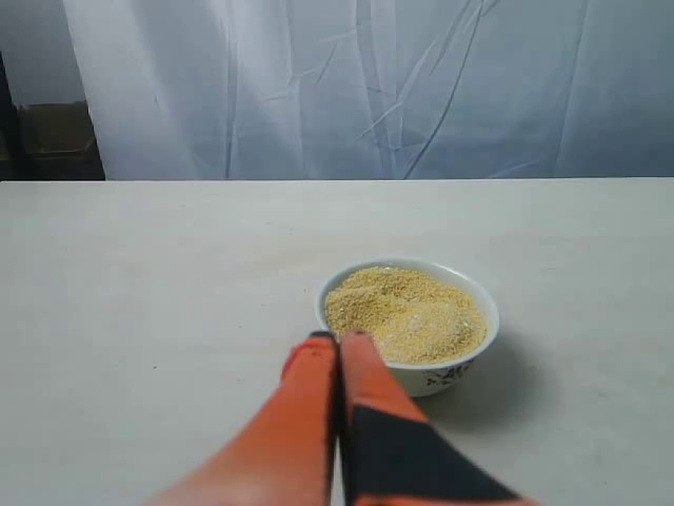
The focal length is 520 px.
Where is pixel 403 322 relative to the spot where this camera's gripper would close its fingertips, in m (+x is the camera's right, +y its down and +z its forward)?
(0.048, 0.035, 0.253)

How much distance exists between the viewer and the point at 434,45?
0.77 m

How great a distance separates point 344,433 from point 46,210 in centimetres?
64.0

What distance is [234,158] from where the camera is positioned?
2.744ft

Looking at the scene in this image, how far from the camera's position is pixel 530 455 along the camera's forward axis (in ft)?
1.07

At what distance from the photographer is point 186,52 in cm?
75.1

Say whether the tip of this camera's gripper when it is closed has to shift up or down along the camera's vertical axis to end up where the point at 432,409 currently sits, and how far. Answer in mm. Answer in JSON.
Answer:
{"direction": "down", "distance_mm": 91}

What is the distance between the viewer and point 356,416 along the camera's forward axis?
3.21 inches

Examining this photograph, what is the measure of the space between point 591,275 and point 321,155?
46.5 centimetres

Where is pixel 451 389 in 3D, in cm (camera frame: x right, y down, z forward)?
(8.3, 11.4, 37.3)

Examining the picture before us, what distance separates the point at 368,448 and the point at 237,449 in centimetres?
1.8

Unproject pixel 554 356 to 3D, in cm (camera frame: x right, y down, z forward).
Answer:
(16.8, 9.8, 40.2)

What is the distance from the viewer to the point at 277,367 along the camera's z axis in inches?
15.49

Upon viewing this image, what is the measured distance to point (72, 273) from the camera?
51.0 centimetres

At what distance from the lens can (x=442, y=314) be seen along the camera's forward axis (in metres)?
0.36

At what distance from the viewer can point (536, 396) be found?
0.37 meters

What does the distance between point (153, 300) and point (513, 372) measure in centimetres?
31.0

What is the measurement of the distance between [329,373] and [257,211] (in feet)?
1.78

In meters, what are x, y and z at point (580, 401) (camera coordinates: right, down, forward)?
(0.170, 0.119, 0.364)

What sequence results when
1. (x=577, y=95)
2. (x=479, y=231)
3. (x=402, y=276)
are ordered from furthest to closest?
(x=577, y=95) → (x=479, y=231) → (x=402, y=276)

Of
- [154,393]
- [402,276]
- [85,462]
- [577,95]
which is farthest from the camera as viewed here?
[577,95]

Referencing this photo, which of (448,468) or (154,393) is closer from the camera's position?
(448,468)

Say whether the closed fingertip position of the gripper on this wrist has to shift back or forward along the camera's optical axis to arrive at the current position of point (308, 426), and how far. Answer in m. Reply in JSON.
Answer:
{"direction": "back", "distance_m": 0.042}

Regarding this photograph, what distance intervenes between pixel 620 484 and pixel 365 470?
314 millimetres

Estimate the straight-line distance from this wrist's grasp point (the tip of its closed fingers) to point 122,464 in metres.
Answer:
0.27

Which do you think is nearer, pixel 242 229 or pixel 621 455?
pixel 621 455

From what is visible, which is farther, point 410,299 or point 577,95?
point 577,95
